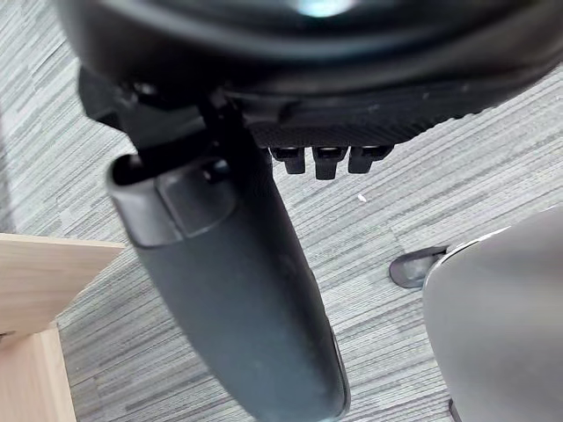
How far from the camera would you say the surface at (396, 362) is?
About 55 centimetres from the camera.
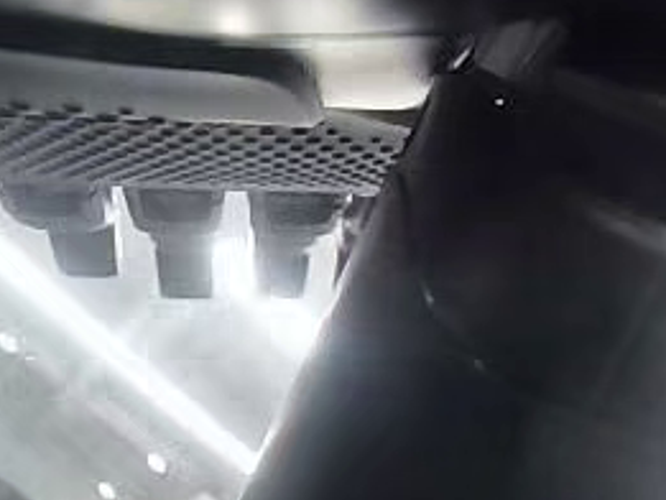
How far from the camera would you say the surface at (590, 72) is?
About 5 centimetres from the camera.
